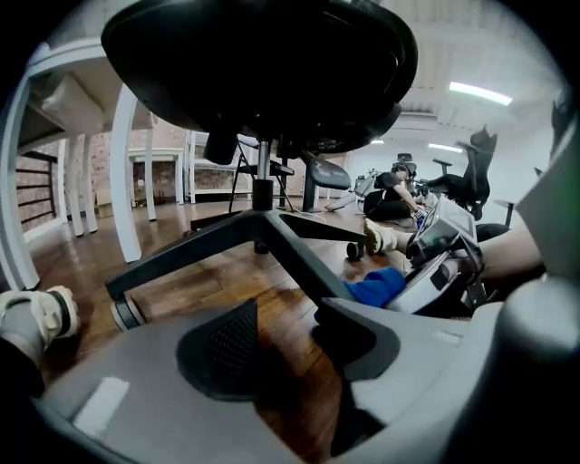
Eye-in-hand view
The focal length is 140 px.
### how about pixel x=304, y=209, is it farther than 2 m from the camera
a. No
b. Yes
a

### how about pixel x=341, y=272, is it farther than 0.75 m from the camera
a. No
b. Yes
a

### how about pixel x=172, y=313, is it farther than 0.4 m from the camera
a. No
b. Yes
a

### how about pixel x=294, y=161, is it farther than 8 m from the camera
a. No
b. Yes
a

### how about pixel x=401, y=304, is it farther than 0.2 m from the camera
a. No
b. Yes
a

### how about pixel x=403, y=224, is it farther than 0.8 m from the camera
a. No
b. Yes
b

